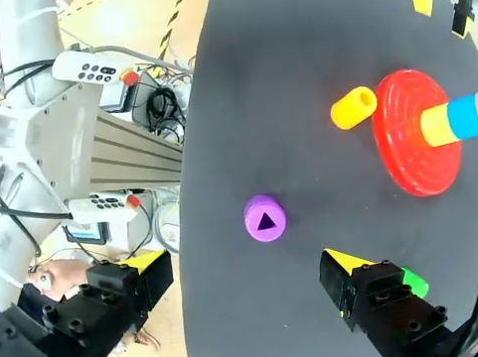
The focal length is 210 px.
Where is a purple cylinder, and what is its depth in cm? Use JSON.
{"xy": [264, 216], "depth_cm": 15.9}
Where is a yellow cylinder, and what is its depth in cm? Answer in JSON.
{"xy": [358, 104], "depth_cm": 16.0}
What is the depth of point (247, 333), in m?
0.210
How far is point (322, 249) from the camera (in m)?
0.210
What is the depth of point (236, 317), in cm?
21.1
